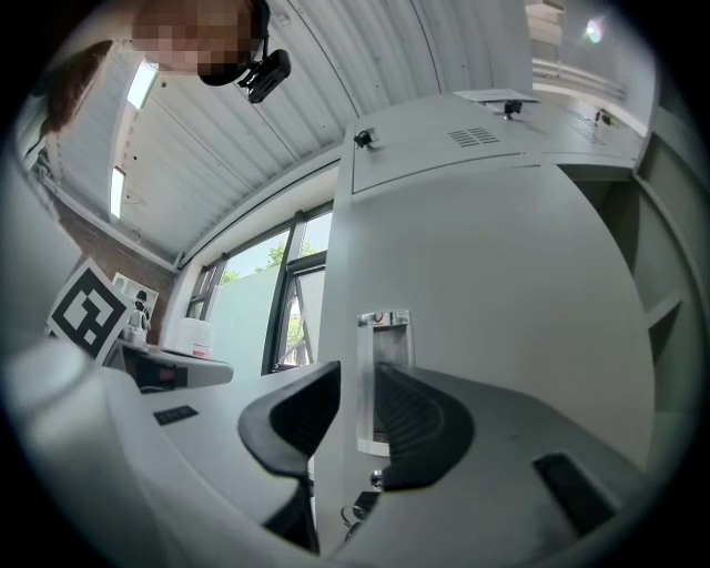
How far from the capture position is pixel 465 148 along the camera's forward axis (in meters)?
0.18

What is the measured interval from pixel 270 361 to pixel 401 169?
126.4 centimetres

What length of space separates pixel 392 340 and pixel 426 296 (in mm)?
43

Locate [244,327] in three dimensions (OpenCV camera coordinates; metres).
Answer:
(-1.088, 0.474, 1.433)

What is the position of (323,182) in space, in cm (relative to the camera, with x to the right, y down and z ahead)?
(-29.7, -89.7, 140.4)

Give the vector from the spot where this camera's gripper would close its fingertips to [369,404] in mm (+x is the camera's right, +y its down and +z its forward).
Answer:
(18, 47, 9)

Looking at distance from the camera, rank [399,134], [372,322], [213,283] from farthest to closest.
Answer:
[213,283]
[399,134]
[372,322]

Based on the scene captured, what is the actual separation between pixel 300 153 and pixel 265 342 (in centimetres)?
174.8

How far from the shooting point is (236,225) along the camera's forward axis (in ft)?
6.00

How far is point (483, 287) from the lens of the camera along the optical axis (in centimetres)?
10.9

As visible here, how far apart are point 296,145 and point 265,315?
163.7 cm

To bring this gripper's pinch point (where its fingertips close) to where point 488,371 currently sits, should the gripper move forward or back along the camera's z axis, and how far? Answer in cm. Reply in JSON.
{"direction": "back", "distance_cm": 2.0}

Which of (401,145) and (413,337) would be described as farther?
(401,145)

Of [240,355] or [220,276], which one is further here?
[220,276]

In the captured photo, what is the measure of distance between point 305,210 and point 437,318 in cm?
186.6

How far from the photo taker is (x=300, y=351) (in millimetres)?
1240

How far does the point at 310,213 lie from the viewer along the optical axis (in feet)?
5.62

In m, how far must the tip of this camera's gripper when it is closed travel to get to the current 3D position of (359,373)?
0.03

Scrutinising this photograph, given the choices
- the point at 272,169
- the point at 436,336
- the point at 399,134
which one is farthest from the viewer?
the point at 272,169

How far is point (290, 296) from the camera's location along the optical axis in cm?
131.3

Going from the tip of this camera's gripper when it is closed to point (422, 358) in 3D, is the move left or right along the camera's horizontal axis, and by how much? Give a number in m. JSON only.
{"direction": "right", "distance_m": 0.055}

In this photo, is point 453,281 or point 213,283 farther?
point 213,283

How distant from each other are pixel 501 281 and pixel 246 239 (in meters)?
2.63

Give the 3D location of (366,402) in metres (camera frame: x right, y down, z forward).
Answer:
(0.009, 0.097, 0.114)

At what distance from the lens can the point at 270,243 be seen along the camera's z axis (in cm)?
188.7

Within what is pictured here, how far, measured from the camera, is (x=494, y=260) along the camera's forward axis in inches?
4.44

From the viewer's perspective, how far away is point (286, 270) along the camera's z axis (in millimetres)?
1359
